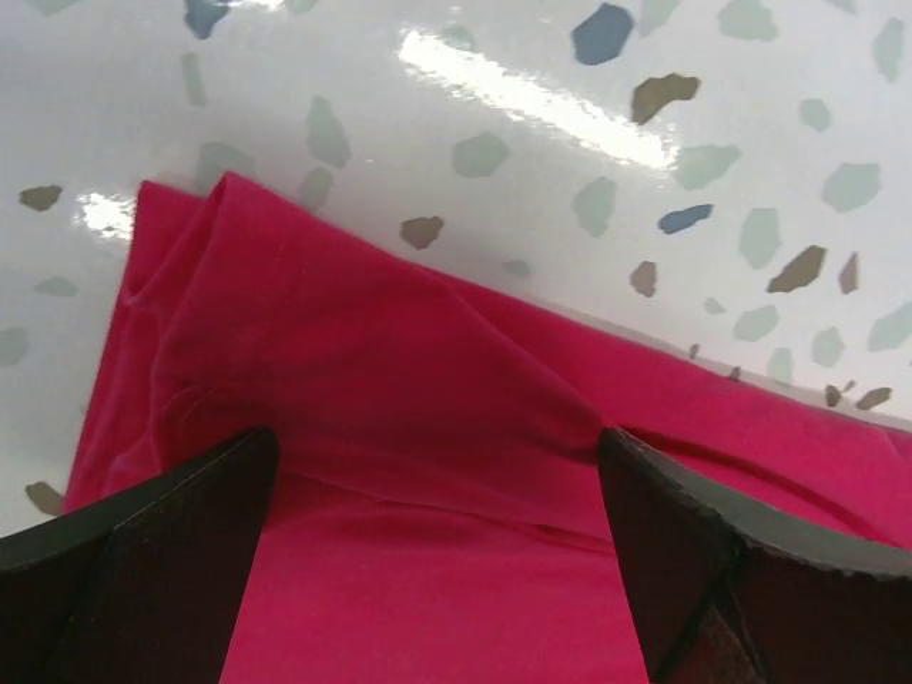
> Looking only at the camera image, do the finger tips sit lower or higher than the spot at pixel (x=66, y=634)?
higher
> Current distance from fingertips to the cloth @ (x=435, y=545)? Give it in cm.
approx 4.1 cm
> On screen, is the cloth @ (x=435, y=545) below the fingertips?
yes
